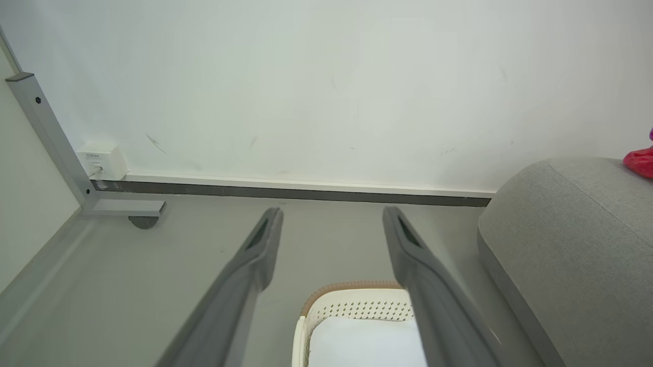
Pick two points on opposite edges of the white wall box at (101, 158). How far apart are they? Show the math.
True size ≈ 10.8 cm
Edge pixels: (101, 179), (102, 141)
Size in pixels = √((102 - 101)² + (179 - 141)²) = 38 px
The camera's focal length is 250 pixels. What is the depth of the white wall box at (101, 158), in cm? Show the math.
Depth = focal length · true size / size in pixels = 250 · 10.8 / 38 = 71.1 cm
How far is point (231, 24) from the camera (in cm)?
53.0
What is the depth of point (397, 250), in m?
0.088
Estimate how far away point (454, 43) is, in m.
0.577
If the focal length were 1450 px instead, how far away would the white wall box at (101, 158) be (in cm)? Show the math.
Depth = focal length · true size / size in pixels = 1450 · 10.8 / 38 = 412.1 cm
